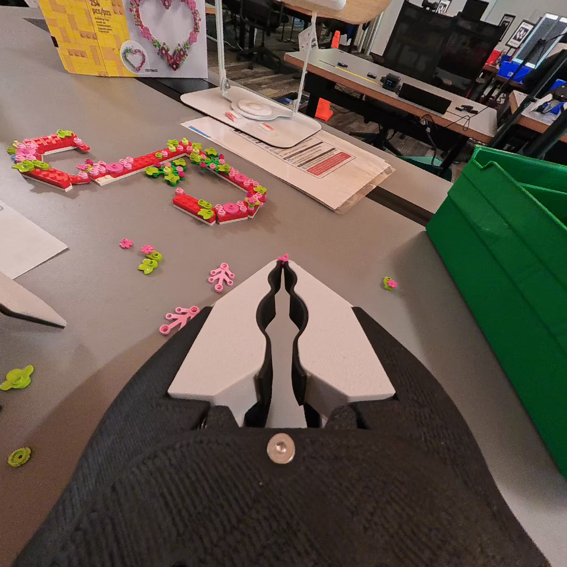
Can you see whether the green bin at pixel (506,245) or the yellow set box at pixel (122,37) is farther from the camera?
The yellow set box is farther.
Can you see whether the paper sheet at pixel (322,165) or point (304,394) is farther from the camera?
The paper sheet at pixel (322,165) is farther.
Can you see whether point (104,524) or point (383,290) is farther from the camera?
Point (383,290) is farther.
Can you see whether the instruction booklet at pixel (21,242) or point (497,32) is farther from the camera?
Point (497,32) is farther.
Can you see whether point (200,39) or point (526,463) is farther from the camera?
Point (200,39) is farther.
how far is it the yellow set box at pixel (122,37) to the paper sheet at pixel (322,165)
Best guess: 395 mm.
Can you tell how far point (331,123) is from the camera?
It's about 2770 mm away.
